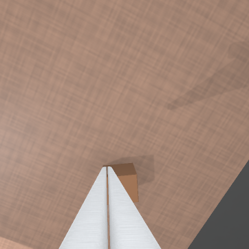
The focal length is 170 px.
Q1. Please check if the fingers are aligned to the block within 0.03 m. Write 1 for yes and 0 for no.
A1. 0

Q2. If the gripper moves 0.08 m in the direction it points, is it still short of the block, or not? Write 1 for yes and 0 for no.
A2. 0

